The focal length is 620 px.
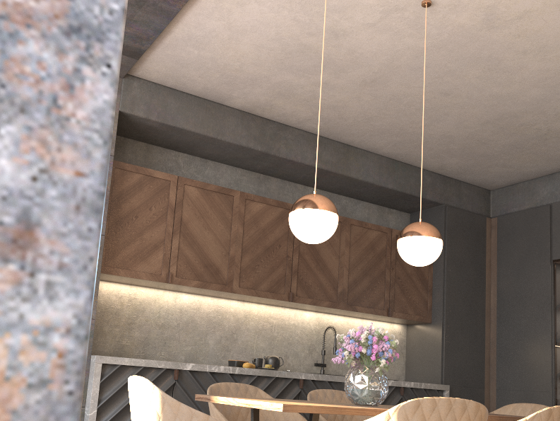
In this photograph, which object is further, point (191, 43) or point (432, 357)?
point (432, 357)

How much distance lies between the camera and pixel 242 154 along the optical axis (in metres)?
5.41

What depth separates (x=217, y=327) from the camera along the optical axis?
5289 millimetres

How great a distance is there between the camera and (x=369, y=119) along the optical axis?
5.32 metres

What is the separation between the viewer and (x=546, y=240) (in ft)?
20.0

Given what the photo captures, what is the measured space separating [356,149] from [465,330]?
212 centimetres

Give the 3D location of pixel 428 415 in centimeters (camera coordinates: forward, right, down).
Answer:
(207, 51, 70)

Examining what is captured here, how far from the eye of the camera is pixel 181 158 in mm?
5432

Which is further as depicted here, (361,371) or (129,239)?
(129,239)

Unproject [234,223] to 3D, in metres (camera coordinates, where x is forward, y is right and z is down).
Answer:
(5.18, -0.38, 0.11)

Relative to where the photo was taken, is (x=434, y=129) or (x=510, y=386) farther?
(x=510, y=386)

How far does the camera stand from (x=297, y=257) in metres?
5.46

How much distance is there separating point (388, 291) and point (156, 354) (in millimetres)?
2305

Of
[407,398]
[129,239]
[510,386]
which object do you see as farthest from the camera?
[510,386]

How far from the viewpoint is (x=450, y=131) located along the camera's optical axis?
215 inches

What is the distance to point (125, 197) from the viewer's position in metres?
4.72

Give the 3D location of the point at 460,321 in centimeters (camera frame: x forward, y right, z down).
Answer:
(617, 179, 110)

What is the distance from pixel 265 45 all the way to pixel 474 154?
2.54m

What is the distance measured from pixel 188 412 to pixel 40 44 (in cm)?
218

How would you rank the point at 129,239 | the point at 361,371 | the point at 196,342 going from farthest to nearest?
the point at 196,342, the point at 129,239, the point at 361,371

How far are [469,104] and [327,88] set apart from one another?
1.11 metres

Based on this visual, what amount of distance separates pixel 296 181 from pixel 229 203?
1.01 meters

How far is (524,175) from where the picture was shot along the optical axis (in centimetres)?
633
